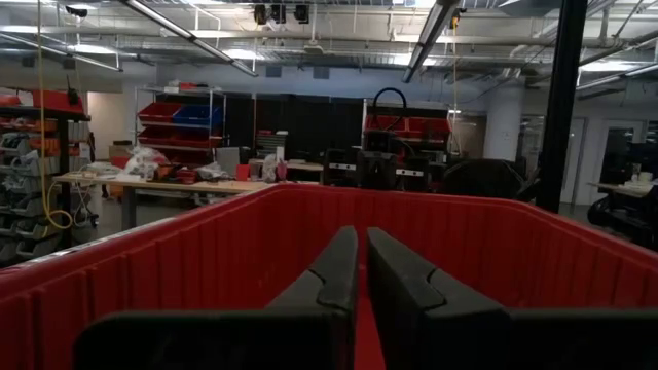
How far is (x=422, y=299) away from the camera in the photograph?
2.42 inches

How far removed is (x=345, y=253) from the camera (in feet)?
0.28

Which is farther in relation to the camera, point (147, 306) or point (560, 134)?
point (560, 134)

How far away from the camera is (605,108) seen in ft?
14.24

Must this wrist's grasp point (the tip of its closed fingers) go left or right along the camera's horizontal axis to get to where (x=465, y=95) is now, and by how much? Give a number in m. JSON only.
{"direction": "right", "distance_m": 1.784}

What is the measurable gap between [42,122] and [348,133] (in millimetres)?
2553

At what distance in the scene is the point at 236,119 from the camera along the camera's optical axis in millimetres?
3628

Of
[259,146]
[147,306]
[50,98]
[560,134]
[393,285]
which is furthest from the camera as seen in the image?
[259,146]

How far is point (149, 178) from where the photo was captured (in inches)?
95.17

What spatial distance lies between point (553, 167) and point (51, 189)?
3.13 metres

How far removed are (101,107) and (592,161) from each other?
21.883ft

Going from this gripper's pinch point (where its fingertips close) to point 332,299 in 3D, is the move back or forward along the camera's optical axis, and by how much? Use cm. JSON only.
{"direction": "back", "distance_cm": 4.8}

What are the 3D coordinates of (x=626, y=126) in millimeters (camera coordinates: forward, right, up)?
(4322, 3878, 797)

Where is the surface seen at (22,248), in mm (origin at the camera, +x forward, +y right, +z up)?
(2477, -2325, -456)

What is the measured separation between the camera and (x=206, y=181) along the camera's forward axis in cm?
240.6

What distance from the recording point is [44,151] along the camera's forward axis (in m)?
2.45

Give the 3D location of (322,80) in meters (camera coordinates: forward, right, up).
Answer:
(4.468, -0.121, 1.437)

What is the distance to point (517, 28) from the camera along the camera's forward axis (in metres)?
3.47

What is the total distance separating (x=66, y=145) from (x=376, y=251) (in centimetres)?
325.1

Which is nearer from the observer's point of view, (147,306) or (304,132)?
(147,306)

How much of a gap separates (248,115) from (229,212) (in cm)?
349.4

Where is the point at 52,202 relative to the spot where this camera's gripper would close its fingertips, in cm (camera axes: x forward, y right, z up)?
(237.7, -211.3, -9.7)

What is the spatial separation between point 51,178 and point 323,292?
322.4 centimetres

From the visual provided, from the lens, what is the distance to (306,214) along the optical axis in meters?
0.42

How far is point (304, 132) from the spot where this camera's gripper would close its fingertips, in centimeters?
359.6

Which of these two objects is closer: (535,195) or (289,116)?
(535,195)

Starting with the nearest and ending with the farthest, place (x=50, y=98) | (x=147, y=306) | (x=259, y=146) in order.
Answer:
(x=147, y=306)
(x=50, y=98)
(x=259, y=146)
